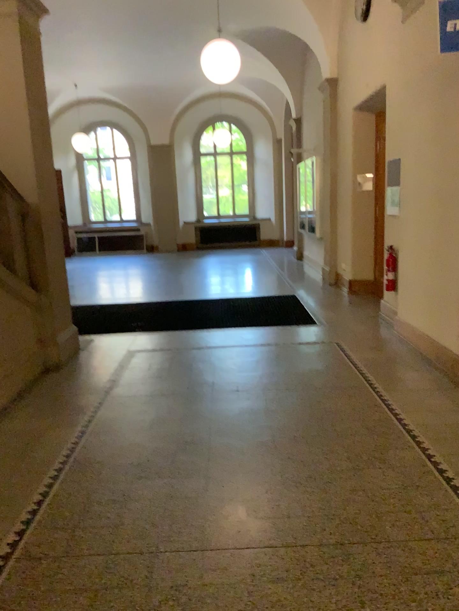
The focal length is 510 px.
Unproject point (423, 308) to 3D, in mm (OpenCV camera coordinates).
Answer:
(1715, 80, 4492)

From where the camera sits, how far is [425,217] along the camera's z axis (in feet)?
14.4

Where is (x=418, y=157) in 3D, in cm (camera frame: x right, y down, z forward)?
(167, -125, 450)

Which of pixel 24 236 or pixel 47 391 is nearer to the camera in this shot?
pixel 47 391

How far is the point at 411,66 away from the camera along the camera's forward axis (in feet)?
15.1

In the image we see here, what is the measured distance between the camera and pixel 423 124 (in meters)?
4.35

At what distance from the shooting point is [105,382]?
427 centimetres

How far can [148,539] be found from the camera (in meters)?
2.25

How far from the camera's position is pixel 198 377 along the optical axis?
430 cm

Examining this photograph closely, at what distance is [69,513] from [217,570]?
2.74ft

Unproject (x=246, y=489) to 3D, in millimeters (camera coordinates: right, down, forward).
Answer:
(91, 975, 2604)

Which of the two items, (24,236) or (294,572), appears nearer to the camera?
(294,572)

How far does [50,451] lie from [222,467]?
108 centimetres

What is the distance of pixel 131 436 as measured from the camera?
3.24 meters

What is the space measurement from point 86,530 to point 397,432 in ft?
6.18

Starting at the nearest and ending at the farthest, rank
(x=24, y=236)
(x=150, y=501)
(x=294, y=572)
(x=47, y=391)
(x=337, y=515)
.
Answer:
1. (x=294, y=572)
2. (x=337, y=515)
3. (x=150, y=501)
4. (x=47, y=391)
5. (x=24, y=236)

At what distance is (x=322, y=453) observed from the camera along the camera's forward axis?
9.59 ft

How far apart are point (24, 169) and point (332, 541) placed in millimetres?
3836

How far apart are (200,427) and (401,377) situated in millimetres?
1723

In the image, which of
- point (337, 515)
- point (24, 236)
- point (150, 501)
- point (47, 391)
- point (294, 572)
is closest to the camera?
point (294, 572)

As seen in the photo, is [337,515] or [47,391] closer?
[337,515]

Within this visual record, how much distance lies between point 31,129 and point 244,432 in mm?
3156

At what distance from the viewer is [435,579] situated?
1.95 m
